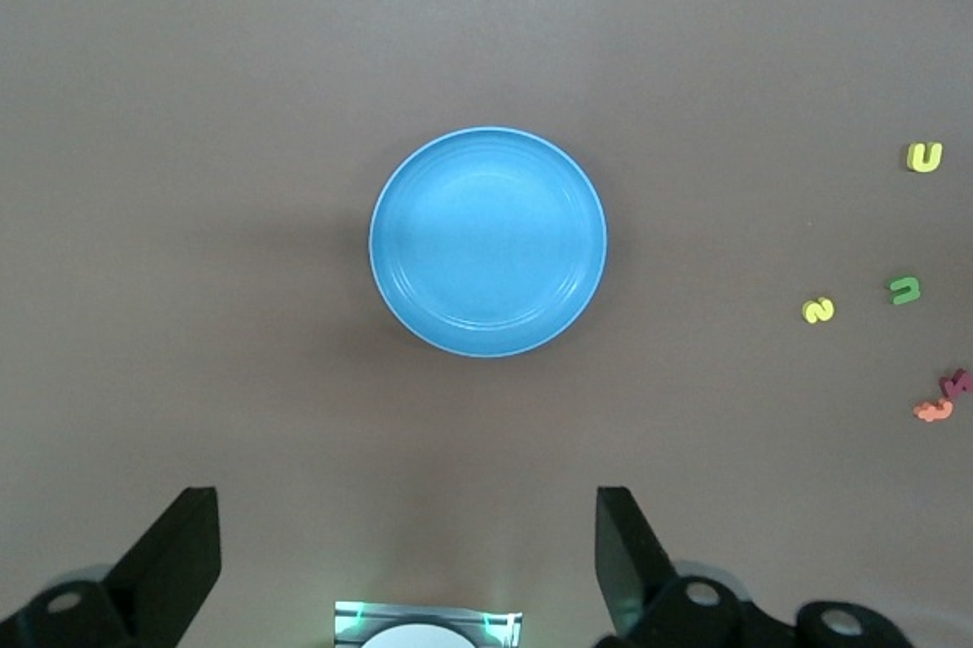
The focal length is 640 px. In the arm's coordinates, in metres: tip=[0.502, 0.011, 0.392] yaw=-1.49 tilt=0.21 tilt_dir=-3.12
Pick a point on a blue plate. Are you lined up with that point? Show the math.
Blue plate: at (486, 222)
Going straight down, the gripper lands at: (441, 196)
Offset right in the picture ≈ 0.037 m
Offset up in the picture ≈ -0.024 m
Picture right, in the arm's axes = (cos(yaw), sin(yaw)) = (cos(-1.49), sin(-1.49)) = (0.081, -0.997)
Picture up, in the arm's axes = (-sin(yaw), cos(yaw)) = (0.997, 0.081)
Move = offset right × picture right + offset up × picture up = 0.037 × (0.081, -0.997) + (-0.024) × (0.997, 0.081) = (-0.021, -0.039) m
Goal = tip + move = (0.502, 0.011) + (-0.021, -0.039) = (0.481, -0.028) m
Length of the move = √((-0.021)² + (-0.039)²) = 0.044 m
Lined up (within 0.02 m)? 0.044 ≥ 0.02, so no
